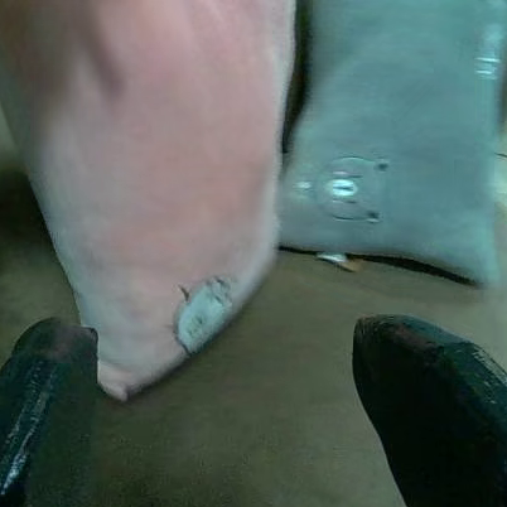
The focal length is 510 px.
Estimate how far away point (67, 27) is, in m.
0.275
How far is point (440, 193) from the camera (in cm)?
53.8
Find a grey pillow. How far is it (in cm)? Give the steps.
Location: (389, 173)
Edges: (295, 125), (496, 142)
Size in pixels = √((496 − 295)² + (142 − 125)²) = 202 px
Physical size ≈ 21.6 cm
Depth = focal length × physical size ÷ size in pixels = 510 × 21.6 ÷ 202 = 54.5 cm
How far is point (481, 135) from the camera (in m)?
0.546
